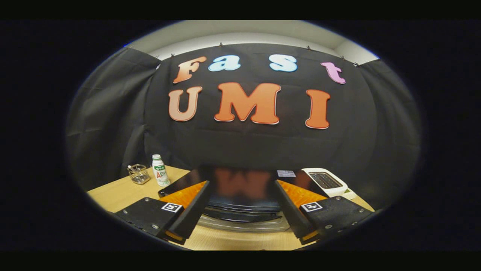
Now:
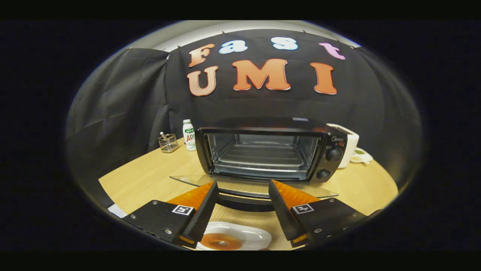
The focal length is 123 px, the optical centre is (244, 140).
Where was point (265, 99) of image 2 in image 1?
[248, 134]
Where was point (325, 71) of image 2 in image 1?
[320, 100]
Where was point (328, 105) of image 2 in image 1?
[316, 142]
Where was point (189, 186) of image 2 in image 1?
hidden
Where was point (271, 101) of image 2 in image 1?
[254, 136]
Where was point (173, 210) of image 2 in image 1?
on the gripper
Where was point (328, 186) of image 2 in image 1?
hidden
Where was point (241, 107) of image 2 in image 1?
[221, 140]
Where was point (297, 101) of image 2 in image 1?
[285, 137]
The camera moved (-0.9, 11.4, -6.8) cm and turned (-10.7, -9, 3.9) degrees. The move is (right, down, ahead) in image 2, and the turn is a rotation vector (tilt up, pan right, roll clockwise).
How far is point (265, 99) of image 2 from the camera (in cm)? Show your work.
Same point in image 1: (248, 134)
Lens distortion: too large to triangulate
Depth by eye: about 66.6 cm
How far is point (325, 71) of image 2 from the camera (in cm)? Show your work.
Same point in image 1: (320, 100)
Lens distortion: too large to triangulate
Depth by eye: about 47.4 cm
